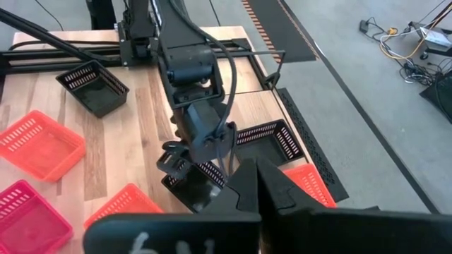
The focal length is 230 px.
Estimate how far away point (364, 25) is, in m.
2.876
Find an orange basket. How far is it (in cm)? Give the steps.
Pixel: (41, 147)
Opposite edges: (9, 127), (73, 166)
Size in the image = √((73 - 9)² + (166 - 127)²) = 75 px
True size ≈ 16.2 cm
Distance = focal length · true size / size in the image = 230 · 16.2 / 75 = 49.7 cm
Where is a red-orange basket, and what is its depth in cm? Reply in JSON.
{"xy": [129, 202], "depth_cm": 50.3}
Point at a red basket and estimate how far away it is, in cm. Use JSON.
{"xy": [35, 229], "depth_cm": 45.2}
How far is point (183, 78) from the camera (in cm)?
31.2
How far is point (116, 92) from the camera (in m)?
0.660
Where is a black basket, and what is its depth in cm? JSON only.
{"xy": [90, 82], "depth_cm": 66.9}
